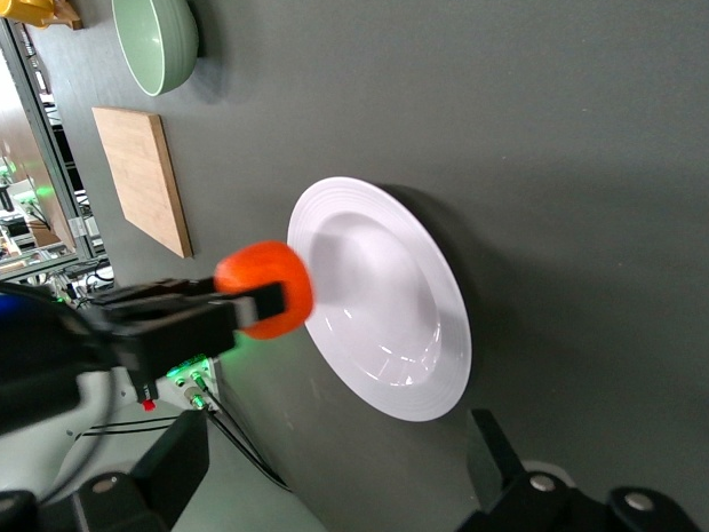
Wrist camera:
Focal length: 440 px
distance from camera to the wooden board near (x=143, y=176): 0.781 m
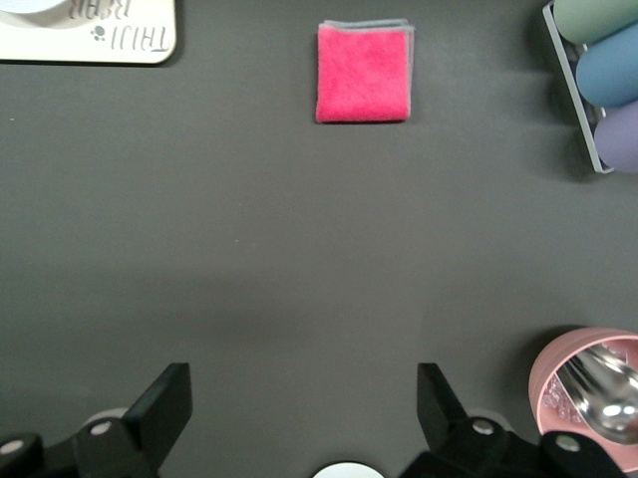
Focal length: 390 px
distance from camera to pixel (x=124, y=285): 0.577 m
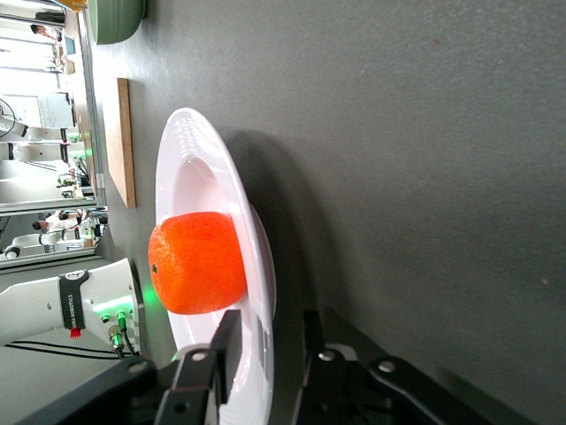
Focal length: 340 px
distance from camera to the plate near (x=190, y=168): 0.249 m
